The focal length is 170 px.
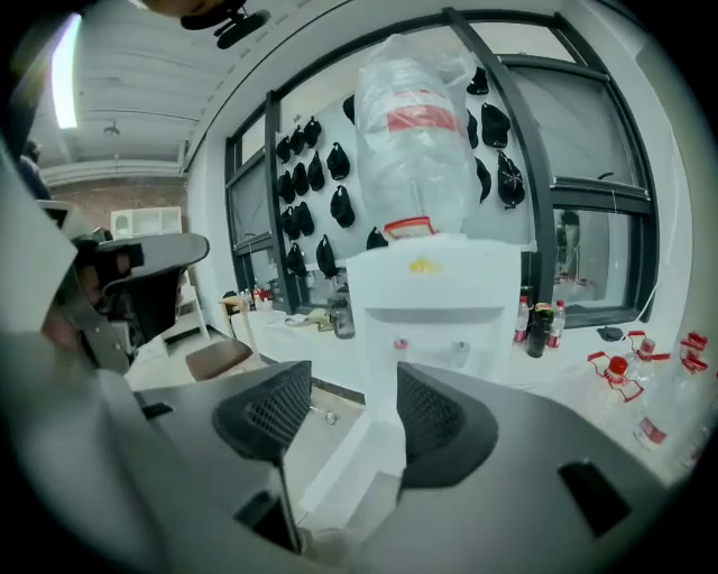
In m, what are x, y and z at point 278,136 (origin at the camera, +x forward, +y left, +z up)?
(1.125, 0.703, 1.277)

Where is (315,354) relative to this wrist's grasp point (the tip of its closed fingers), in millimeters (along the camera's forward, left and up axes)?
(844, 252, -384)

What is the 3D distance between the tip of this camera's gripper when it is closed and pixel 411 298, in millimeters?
193

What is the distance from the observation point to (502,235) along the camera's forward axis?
0.67 m

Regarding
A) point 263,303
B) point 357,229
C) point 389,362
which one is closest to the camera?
point 389,362

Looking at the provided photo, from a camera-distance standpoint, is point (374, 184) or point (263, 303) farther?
point (263, 303)

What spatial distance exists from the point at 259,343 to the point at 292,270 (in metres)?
0.69

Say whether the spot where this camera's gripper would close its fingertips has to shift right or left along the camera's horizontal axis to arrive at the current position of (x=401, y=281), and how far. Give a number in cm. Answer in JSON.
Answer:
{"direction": "right", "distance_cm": 7.6}

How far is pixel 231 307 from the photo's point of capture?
152.6 centimetres

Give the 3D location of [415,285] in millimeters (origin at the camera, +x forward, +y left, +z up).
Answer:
(266, -92, -6)

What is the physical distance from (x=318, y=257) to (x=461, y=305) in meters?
1.01

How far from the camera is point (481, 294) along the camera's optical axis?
22.8 cm

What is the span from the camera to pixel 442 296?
0.827ft

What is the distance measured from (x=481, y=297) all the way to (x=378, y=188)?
10.98 inches

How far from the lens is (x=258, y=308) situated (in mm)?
1247

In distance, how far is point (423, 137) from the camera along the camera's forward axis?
234mm

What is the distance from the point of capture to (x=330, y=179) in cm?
102.9

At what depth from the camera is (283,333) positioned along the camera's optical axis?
3.529 feet

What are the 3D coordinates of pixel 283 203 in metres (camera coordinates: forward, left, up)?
(1.230, 0.612, 0.634)

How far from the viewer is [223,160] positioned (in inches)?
57.70

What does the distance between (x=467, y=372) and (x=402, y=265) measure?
26.5 cm

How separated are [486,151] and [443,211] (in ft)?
2.51

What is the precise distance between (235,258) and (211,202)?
27.90 inches

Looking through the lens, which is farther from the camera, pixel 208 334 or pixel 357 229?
pixel 208 334

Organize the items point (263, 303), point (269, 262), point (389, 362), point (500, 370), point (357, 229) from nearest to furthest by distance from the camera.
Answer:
point (500, 370) < point (389, 362) < point (357, 229) < point (263, 303) < point (269, 262)

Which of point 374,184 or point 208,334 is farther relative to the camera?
point 208,334

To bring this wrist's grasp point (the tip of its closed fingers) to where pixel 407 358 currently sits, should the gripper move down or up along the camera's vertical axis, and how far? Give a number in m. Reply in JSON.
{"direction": "down", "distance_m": 0.112}
